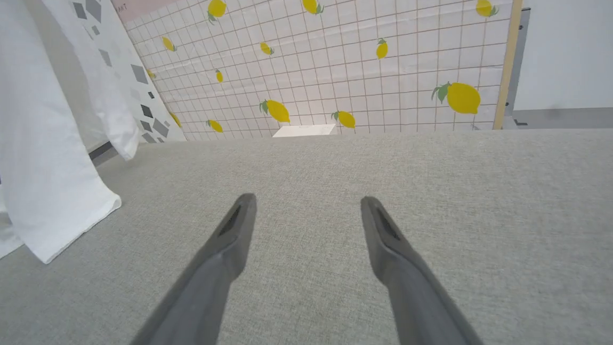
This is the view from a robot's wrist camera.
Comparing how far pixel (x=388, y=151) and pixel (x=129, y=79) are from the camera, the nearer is pixel (x=388, y=151).
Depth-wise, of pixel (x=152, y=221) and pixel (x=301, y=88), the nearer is pixel (x=152, y=221).
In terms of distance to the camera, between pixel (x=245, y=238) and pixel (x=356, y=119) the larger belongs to pixel (x=356, y=119).
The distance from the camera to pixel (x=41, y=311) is 21.6 centimetres.
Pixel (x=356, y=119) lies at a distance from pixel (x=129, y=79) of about 105.3 centimetres.
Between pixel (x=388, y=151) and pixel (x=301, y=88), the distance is 65.1 centimetres.
